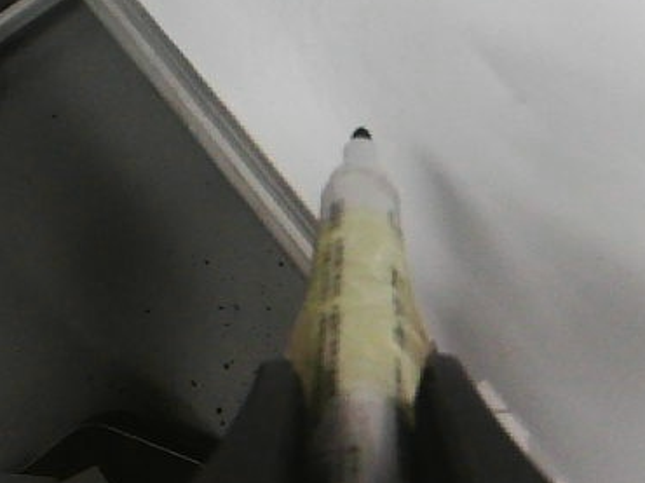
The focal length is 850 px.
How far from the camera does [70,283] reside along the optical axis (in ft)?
3.94

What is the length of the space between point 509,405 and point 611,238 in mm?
66

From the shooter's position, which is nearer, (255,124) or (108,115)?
(255,124)

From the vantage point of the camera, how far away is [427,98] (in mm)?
235

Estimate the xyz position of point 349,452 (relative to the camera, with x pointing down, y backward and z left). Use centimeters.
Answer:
(2.5, -10.5, -0.3)

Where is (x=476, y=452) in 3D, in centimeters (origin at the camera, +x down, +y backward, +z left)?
(2.2, -8.9, -1.6)

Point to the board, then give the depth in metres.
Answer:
(638,56), 0.190 metres

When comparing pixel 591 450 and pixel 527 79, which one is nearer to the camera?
pixel 527 79

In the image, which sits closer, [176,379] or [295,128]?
[295,128]

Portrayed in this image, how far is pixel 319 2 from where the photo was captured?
252 mm

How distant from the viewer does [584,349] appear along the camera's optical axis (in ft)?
0.74

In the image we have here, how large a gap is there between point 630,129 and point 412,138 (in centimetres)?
6.6

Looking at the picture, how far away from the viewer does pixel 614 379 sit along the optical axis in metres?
0.22

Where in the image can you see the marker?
(359, 265)

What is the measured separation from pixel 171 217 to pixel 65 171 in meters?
0.17

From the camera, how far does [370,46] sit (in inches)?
9.58

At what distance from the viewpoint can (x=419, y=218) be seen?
0.829 ft

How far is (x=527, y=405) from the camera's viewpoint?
0.25m
